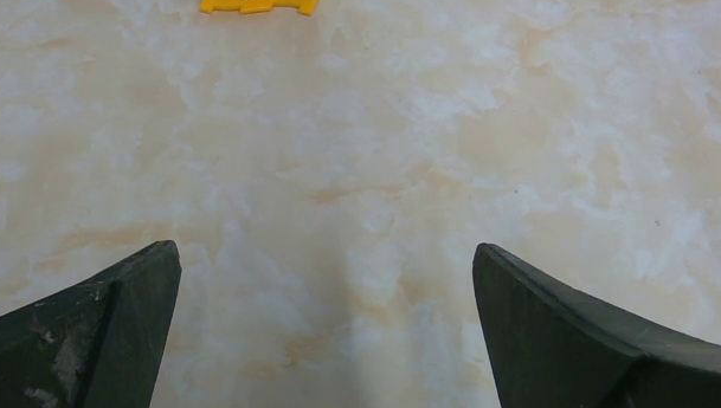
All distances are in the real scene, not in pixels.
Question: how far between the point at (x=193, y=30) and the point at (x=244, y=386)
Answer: approx 20 cm

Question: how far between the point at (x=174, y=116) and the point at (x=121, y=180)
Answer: approx 4 cm

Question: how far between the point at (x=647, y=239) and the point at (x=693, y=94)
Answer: approx 10 cm

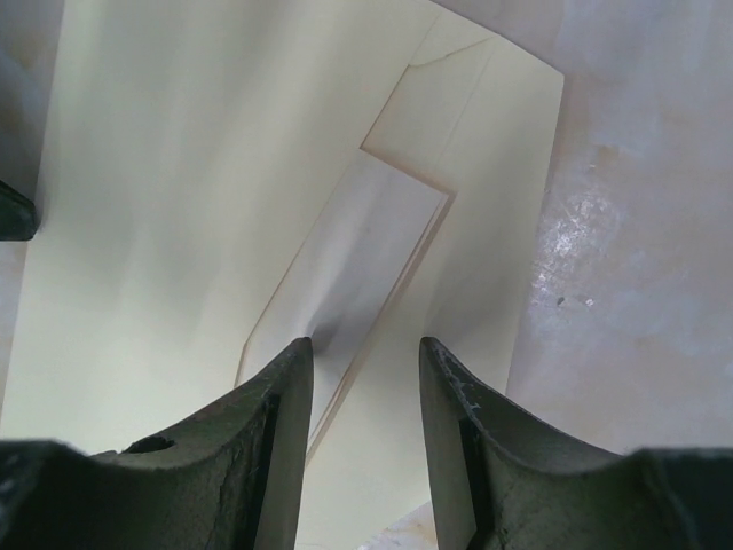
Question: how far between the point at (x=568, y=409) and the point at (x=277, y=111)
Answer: approx 12 cm

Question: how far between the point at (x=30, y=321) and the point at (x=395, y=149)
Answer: approx 15 cm

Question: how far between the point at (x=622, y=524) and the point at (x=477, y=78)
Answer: approx 11 cm

